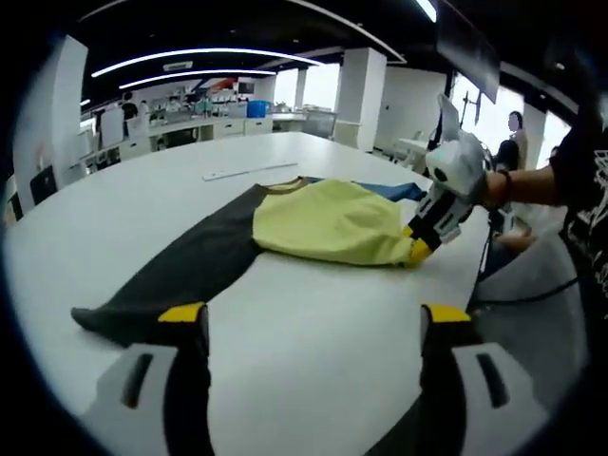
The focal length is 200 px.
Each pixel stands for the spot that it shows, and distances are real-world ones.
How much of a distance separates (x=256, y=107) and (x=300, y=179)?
8.392 ft

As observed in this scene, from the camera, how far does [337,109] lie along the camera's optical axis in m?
4.30

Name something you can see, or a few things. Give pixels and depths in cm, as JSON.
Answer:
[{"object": "white table", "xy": [285, 313], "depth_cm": 19.5}, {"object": "dark grey sleeve", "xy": [180, 275], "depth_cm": 20.7}]

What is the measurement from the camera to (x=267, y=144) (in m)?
0.84

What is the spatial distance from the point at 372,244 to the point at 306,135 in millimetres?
1077

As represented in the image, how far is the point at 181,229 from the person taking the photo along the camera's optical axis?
0.29m

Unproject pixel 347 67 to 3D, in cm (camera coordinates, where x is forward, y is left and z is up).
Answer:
(363.5, -83.1, 368.8)

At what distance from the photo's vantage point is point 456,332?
0.215ft

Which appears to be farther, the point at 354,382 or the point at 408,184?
the point at 408,184

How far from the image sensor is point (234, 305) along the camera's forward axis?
0.19 meters

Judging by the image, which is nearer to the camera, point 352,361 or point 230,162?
point 352,361

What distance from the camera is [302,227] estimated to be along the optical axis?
1.061ft

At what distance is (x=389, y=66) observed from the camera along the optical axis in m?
3.89

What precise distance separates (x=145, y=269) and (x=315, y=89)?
21.718 ft

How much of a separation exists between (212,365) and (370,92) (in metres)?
4.97

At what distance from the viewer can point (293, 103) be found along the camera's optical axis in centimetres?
596.1

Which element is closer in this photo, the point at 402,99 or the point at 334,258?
the point at 334,258

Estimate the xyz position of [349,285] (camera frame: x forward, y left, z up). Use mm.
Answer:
(237, -46, -76)
